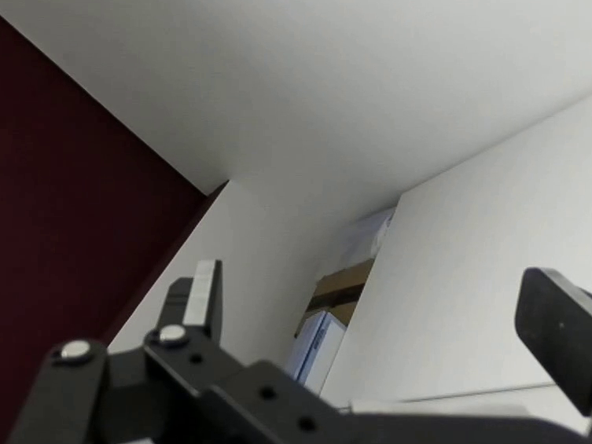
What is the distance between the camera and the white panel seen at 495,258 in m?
0.89 m
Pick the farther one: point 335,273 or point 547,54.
point 335,273
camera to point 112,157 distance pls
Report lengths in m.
1.54 m
